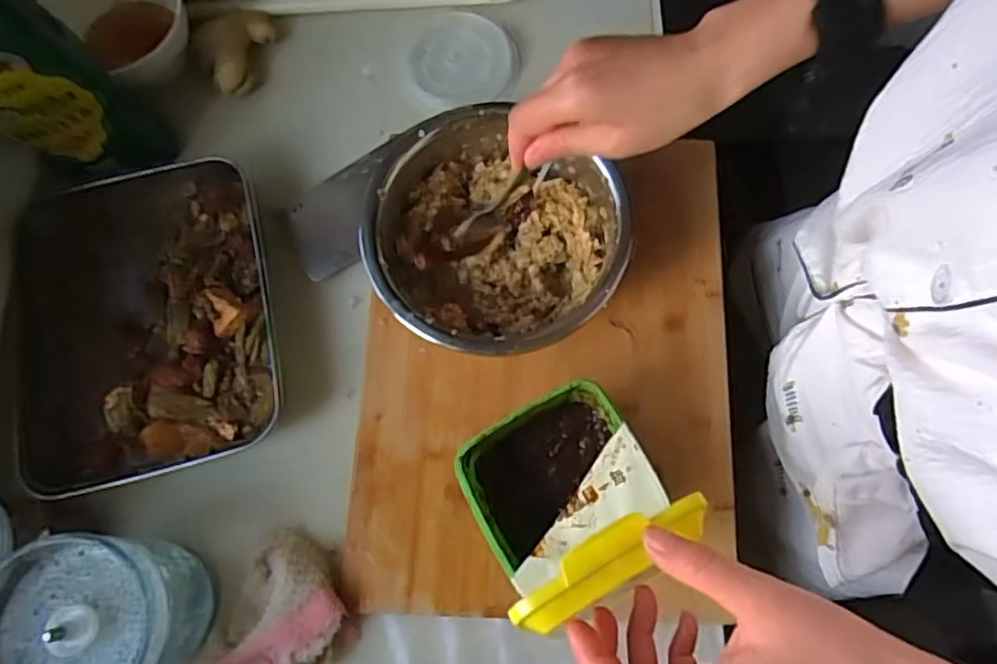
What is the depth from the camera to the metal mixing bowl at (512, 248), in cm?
53.4
